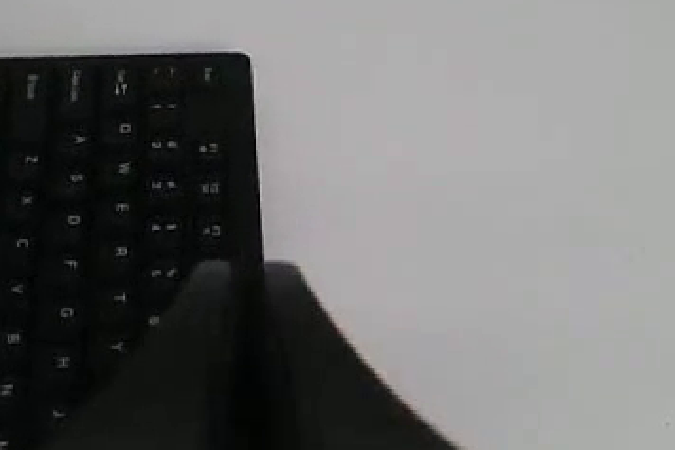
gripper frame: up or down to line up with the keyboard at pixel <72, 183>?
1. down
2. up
1
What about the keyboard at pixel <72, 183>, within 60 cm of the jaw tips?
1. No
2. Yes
2
